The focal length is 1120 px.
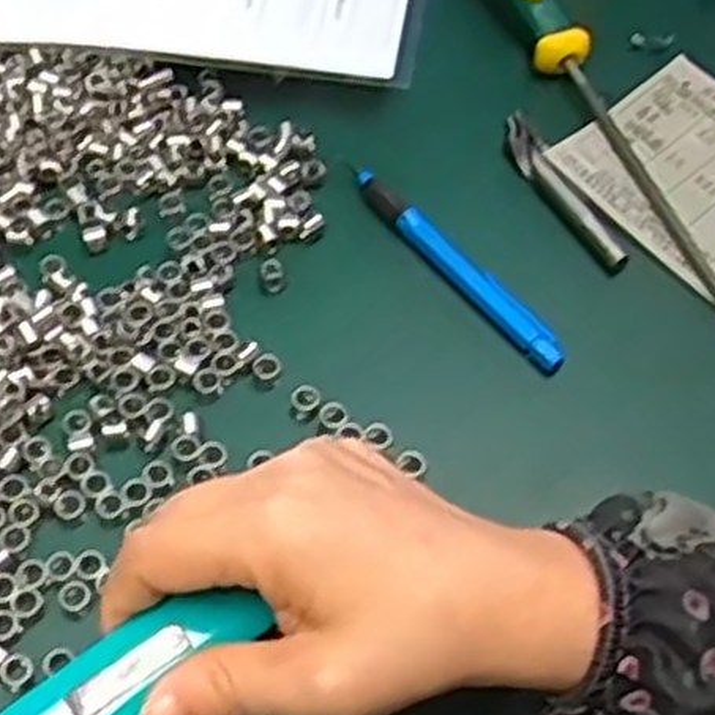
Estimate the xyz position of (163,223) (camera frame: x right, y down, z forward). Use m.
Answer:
(-0.081, -0.056, 0.462)

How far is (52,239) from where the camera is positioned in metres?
0.45

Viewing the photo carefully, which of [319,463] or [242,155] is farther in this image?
[242,155]

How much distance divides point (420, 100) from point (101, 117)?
141 millimetres

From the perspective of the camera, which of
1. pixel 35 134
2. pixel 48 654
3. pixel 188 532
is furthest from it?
pixel 35 134

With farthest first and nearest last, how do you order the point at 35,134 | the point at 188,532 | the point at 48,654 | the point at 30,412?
the point at 35,134 > the point at 30,412 > the point at 48,654 > the point at 188,532

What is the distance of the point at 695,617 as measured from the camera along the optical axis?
29.5cm

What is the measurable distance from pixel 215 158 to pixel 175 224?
40 millimetres

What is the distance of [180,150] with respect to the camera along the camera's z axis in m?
0.48

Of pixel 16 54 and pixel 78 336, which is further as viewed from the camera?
pixel 16 54

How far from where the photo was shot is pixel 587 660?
296mm

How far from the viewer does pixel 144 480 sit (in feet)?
1.29

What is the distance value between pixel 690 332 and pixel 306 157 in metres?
0.17

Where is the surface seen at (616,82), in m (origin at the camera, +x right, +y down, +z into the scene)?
(0.126, -0.134, 0.560)

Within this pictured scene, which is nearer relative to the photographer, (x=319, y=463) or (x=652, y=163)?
(x=319, y=463)

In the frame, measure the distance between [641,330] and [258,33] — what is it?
0.703 feet

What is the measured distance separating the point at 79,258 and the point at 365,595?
22.6 cm

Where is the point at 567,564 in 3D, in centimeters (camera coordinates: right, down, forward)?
(5.7, 5.7, 30.8)

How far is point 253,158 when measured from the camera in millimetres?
482

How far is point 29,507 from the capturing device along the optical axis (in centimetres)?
38.5

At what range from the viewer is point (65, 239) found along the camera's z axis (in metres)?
0.45

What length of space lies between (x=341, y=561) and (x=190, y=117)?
0.27 metres

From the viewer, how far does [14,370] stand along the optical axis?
0.41m
